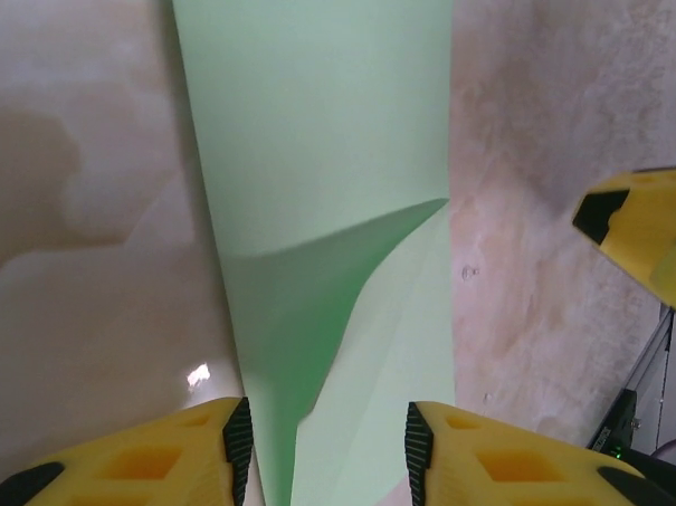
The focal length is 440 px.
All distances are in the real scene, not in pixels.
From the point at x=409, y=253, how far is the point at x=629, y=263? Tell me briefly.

9.7 centimeters

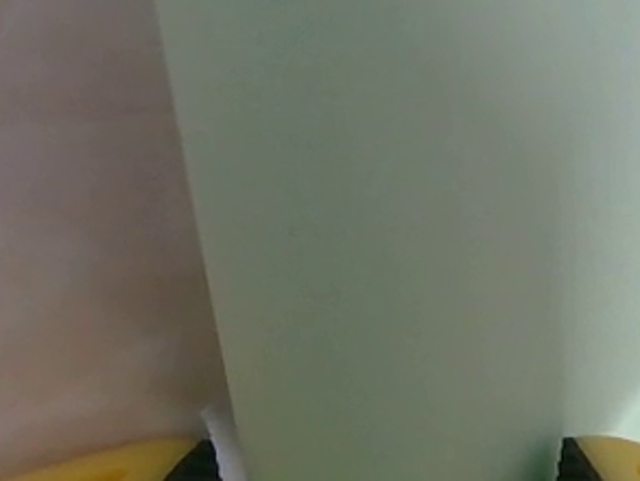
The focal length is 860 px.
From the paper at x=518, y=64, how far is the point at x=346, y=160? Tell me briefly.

2.1 centimeters

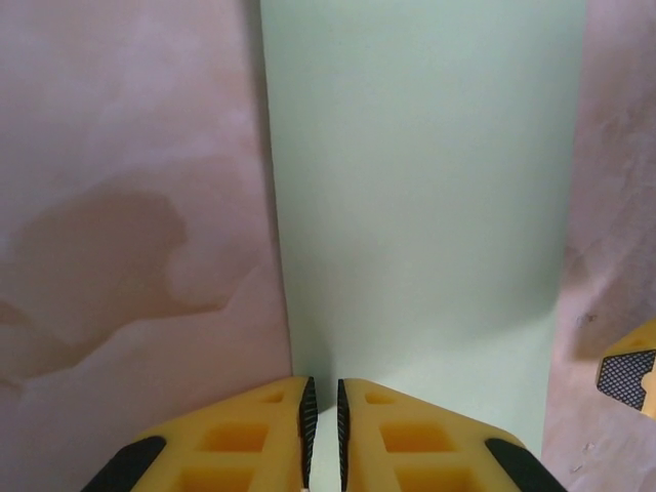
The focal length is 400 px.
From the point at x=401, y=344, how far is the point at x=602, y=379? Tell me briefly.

9.2 centimeters

